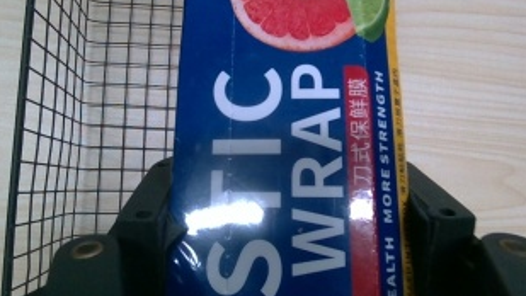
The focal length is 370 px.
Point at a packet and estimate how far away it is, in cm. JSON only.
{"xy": [290, 278], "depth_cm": 7.1}
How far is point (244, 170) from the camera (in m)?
0.07
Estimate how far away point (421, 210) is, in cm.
7.5
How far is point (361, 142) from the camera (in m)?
0.08
